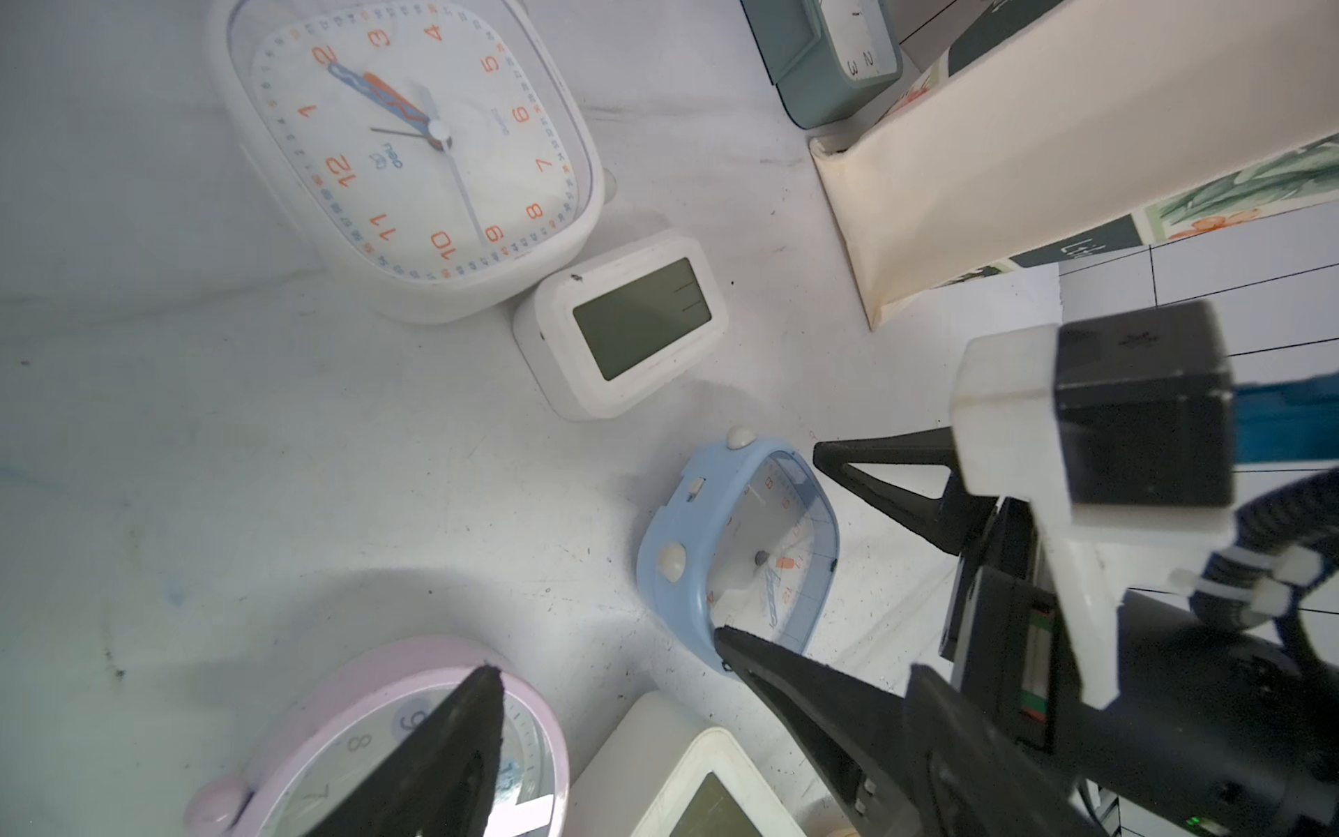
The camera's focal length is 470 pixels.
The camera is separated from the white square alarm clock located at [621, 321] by 188mm.
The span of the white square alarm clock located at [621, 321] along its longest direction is 91mm.
